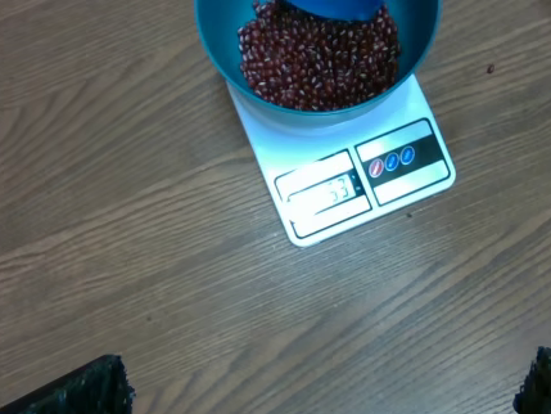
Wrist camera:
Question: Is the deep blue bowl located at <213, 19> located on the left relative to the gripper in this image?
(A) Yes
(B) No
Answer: A

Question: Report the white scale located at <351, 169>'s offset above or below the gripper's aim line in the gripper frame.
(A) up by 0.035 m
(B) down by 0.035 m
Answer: B

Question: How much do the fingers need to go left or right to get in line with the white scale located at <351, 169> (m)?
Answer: right by 0.015 m

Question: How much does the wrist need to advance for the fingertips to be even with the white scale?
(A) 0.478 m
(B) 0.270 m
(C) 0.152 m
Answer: B

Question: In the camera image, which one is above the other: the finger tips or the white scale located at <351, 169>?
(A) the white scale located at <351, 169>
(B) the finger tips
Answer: A

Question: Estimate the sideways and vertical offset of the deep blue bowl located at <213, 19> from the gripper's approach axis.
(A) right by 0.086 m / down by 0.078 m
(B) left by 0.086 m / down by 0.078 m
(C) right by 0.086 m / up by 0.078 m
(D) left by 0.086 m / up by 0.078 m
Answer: D

